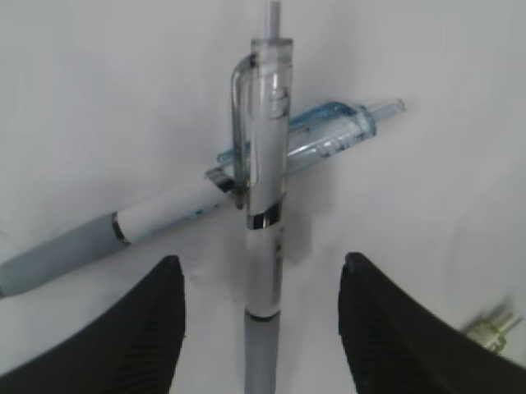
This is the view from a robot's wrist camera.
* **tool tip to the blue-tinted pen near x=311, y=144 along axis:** 2.0 centimetres.
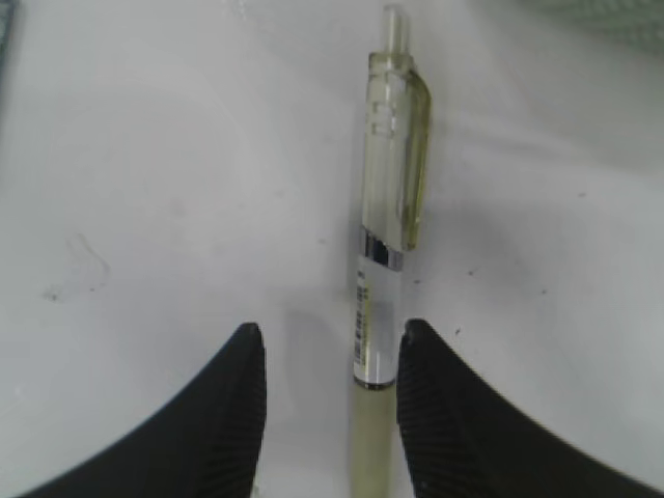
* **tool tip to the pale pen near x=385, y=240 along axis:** 1.5 centimetres.
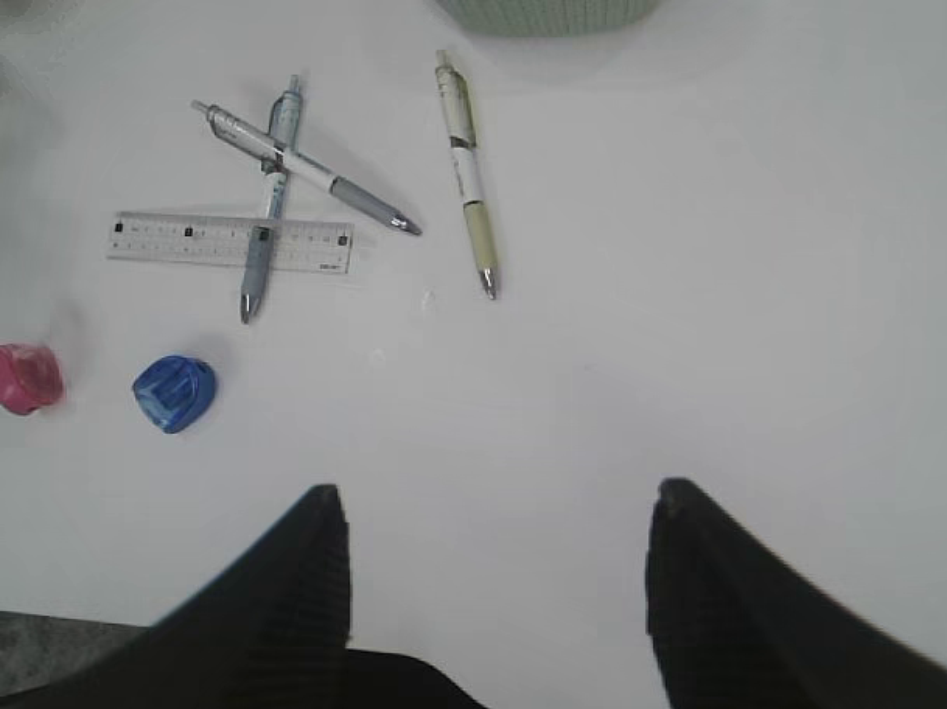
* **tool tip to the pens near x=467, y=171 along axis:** 32.7 centimetres.
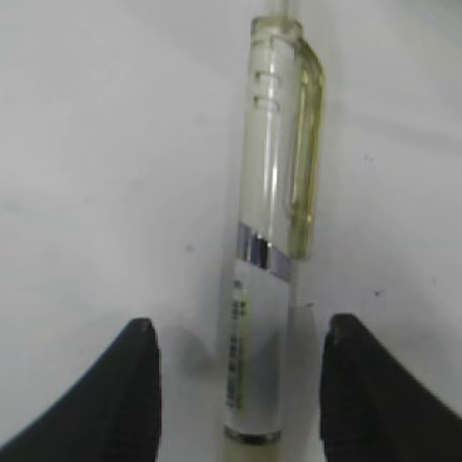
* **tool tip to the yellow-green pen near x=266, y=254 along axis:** 0.7 centimetres.
